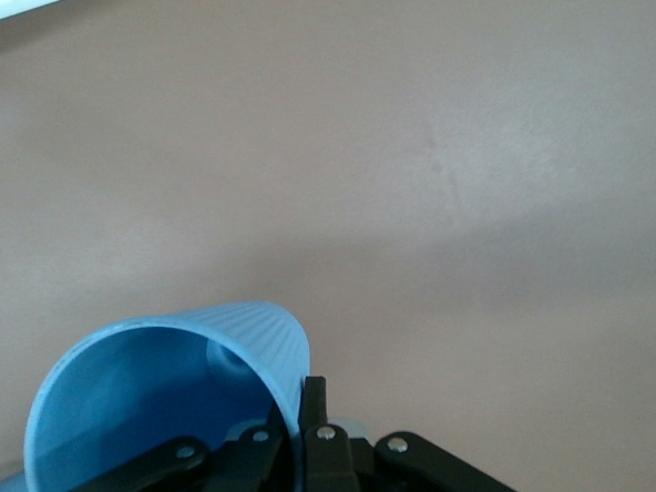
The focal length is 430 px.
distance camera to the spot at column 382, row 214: 37 cm.
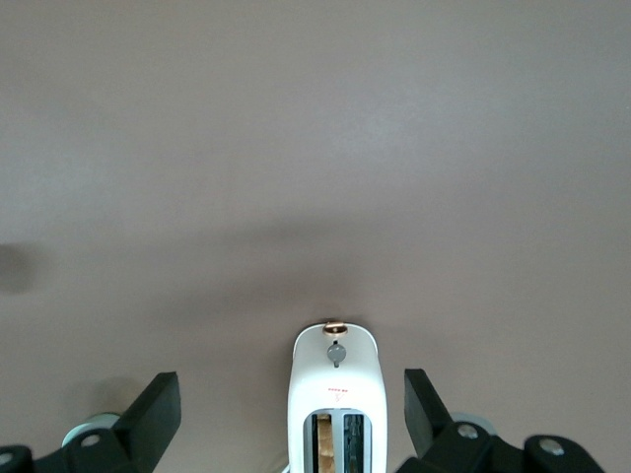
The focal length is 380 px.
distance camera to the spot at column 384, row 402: 50 cm.
